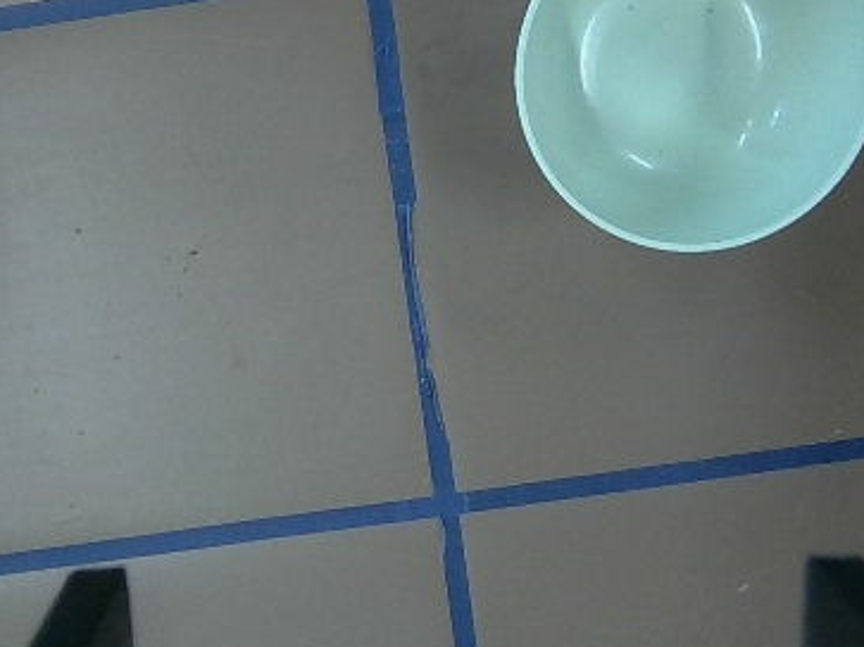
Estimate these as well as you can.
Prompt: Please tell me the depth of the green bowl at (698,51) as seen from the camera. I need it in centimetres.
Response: ~45.7 cm

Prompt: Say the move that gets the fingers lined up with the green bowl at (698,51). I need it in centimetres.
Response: 11.9 cm to the right / 8.1 cm up

